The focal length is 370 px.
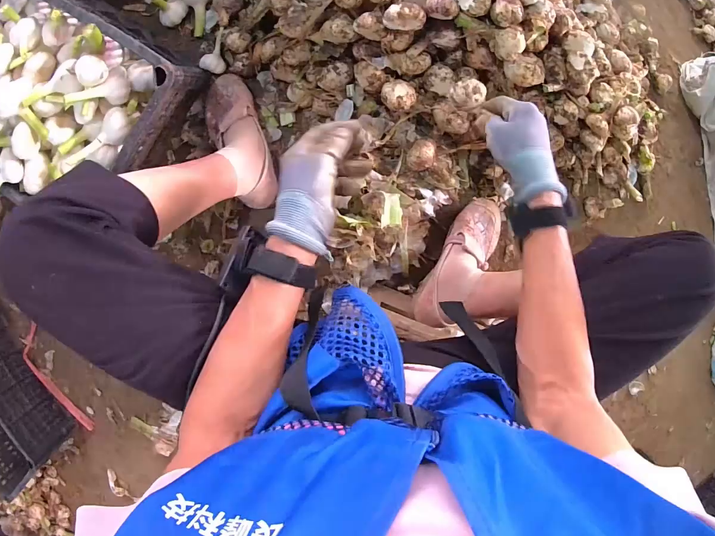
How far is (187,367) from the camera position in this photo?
311 millimetres

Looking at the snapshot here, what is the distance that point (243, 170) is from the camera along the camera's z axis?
512 mm

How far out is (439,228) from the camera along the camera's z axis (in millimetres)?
620

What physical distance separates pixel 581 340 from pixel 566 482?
17.3 cm

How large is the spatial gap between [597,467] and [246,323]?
11.36 inches

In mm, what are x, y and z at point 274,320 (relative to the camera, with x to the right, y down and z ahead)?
(-73, 45, 315)

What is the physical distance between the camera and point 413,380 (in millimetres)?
311

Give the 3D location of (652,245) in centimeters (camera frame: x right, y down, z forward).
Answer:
(32.3, -2.4, 31.1)

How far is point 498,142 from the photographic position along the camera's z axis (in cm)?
33.4

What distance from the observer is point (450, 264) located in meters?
0.542

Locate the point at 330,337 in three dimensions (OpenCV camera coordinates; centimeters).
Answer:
(-2.2, 5.7, 29.7)

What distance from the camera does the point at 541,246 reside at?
12.55 inches

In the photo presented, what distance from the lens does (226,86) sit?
0.532 metres

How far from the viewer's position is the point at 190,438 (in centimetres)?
26.9

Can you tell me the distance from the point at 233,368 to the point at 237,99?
43.0 centimetres
